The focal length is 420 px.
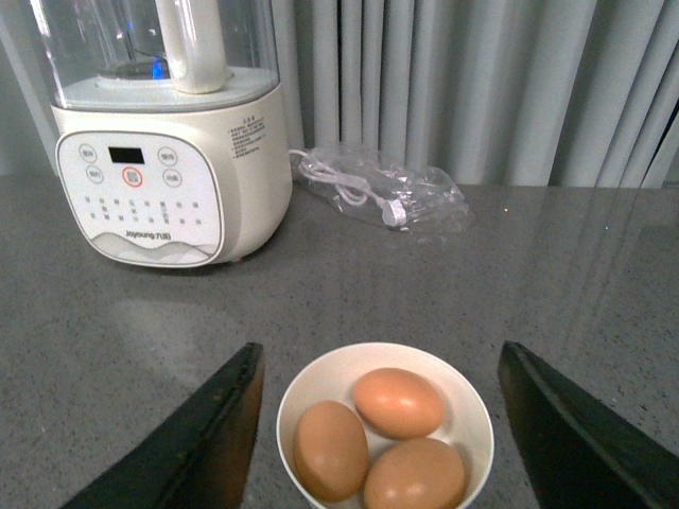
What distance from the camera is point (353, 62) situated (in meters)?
0.56

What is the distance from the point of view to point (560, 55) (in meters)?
0.54

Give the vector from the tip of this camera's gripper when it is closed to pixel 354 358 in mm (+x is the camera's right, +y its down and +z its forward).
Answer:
(2, 43, 179)

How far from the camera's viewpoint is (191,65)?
1.154ft

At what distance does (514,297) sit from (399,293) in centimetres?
11.0

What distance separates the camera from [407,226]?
51.6 cm

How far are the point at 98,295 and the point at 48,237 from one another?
0.17 m

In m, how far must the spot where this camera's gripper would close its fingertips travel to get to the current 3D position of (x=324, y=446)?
0.15

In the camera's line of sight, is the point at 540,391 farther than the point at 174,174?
No

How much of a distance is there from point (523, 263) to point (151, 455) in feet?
1.49

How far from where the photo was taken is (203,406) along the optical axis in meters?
0.07

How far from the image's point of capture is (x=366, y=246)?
49.1 cm

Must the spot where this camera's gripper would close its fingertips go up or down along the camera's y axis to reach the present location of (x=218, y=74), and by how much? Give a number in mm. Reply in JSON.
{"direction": "up", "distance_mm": 183}

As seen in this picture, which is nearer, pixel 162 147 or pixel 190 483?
pixel 190 483

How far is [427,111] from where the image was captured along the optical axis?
1.934 ft

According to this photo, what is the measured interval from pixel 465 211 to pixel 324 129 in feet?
0.79

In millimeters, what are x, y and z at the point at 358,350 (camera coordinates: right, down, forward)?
(12, 60, 280)

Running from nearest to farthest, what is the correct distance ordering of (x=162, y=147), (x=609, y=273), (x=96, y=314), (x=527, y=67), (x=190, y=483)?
(x=190, y=483) → (x=162, y=147) → (x=96, y=314) → (x=609, y=273) → (x=527, y=67)

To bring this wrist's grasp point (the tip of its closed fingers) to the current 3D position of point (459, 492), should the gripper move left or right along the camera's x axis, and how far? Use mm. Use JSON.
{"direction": "right", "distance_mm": 51}

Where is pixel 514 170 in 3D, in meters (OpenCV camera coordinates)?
(0.268, -0.138, 0.650)

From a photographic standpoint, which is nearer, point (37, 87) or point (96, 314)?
point (96, 314)

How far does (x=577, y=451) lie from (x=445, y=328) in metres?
0.30

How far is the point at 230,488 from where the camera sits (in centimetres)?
8.0

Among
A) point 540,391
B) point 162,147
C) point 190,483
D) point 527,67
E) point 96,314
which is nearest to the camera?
point 190,483

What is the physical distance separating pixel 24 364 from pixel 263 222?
0.23m

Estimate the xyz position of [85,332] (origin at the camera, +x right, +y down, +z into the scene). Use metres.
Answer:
(-0.223, 0.064, 0.366)

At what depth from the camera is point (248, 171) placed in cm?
39.5
